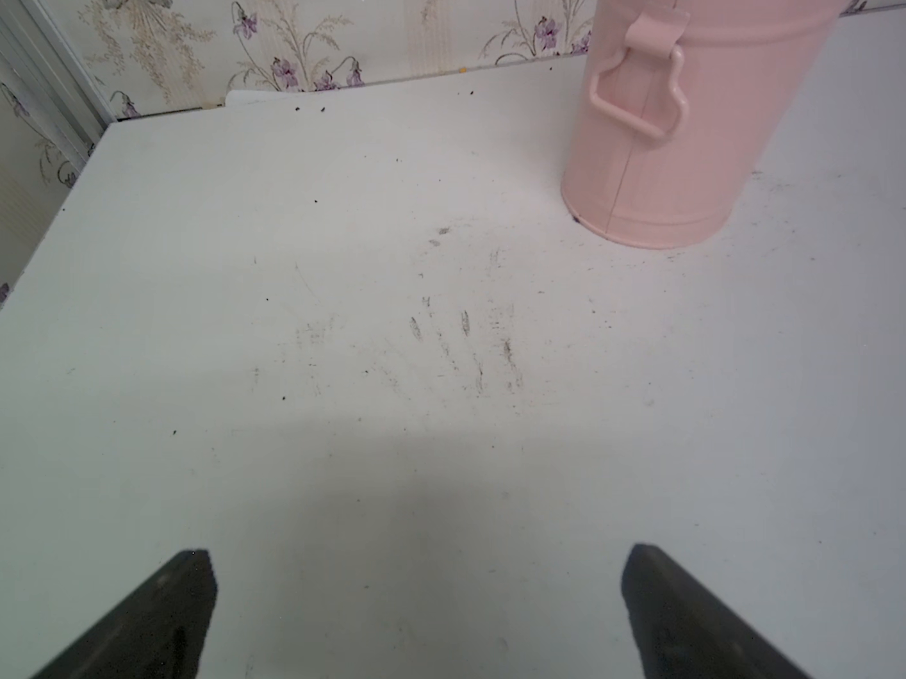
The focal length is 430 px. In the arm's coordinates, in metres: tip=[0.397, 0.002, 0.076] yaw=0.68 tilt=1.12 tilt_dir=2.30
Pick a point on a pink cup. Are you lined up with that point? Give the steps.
Pink cup: at (691, 113)
Where the gripper would land, going straight down: (445, 604)
Gap right in the image ≈ 0.110 m
Gap up in the image ≈ 0.149 m
Image right, in the arm's axes = (cos(yaw), sin(yaw)) = (cos(0.68), sin(0.68)) = (0.778, 0.629)
Image up, in the arm's axes = (-sin(yaw), cos(yaw)) = (-0.629, 0.778)
Move = gap right × image right + gap up × image up = 0.110 × (0.778, 0.629) + 0.149 × (-0.629, 0.778) = (-0.008, 0.185) m
Target = tip + move = (0.397, 0.002) + (-0.008, 0.185) = (0.389, 0.187) m
Length of the move = √((-0.008)² + 0.185²) = 0.185 m
Lined up (within 0.02 m)? 0.185 ≥ 0.02, so no
